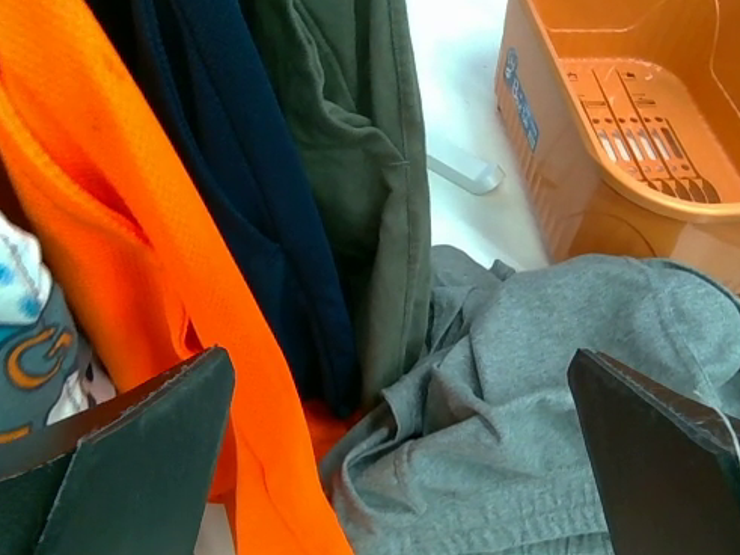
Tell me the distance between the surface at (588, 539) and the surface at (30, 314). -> 38.3 cm
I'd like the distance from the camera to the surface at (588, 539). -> 39.2 cm
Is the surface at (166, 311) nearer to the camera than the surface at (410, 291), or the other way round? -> the surface at (166, 311)
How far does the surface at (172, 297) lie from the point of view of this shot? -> 17.6 cm
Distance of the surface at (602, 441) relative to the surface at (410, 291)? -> 22.1 cm
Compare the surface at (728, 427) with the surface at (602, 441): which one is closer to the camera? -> the surface at (728, 427)
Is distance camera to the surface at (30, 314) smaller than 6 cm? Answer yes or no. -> no
